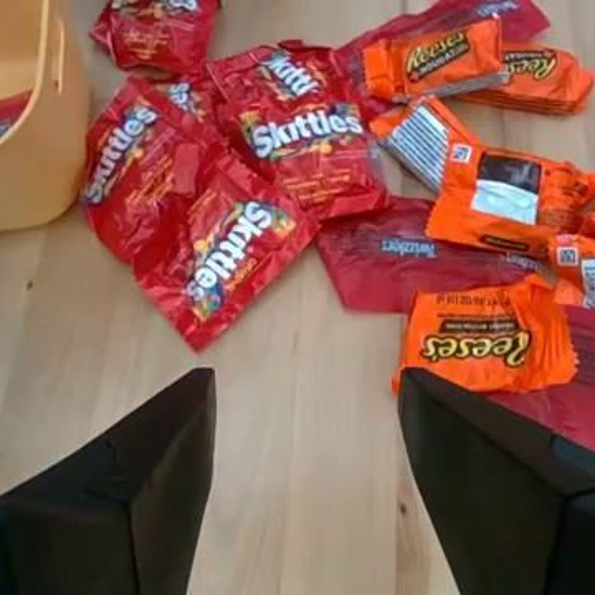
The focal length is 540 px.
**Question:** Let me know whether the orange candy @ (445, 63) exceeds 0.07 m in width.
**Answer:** nope

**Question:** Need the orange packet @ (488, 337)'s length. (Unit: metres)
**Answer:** 0.06 m

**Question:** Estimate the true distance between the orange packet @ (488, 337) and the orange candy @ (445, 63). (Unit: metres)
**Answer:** 0.14 m

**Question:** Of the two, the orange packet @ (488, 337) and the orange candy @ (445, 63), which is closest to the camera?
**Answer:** the orange packet

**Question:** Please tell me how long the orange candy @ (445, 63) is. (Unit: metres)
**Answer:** 0.07 m

